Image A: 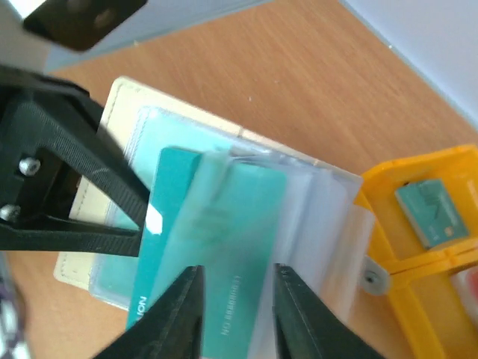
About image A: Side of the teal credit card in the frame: right.
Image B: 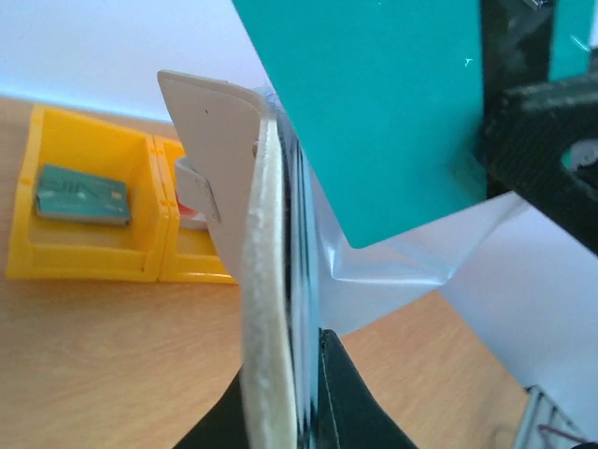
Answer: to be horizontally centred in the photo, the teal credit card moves right.
